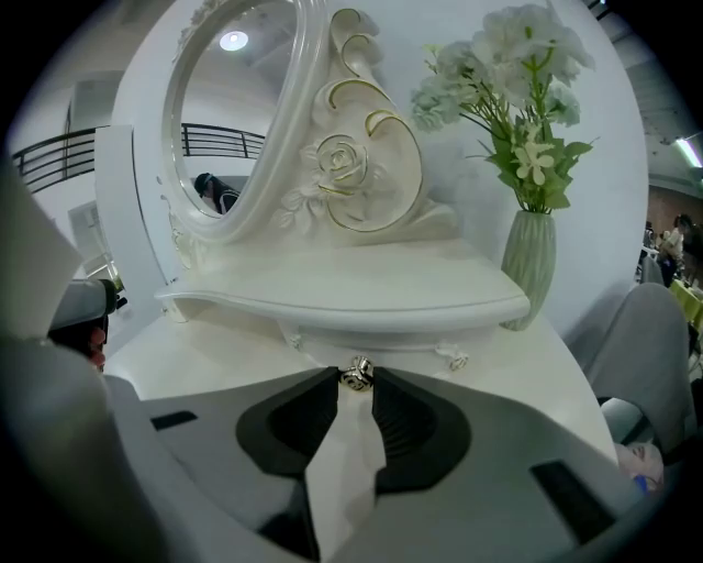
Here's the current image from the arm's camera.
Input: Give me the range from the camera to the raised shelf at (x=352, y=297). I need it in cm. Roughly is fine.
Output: Its depth is about 10 cm.
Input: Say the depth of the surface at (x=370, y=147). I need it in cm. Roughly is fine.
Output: Around 15 cm.
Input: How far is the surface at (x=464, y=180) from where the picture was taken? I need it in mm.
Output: That's 179 mm.
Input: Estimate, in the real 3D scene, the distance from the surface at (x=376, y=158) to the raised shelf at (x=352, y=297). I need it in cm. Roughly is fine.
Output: It comes to 15 cm.
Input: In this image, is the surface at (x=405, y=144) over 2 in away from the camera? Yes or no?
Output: Yes.
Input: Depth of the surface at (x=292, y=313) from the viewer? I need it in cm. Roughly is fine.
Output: The camera is 10 cm from the surface at (x=292, y=313).
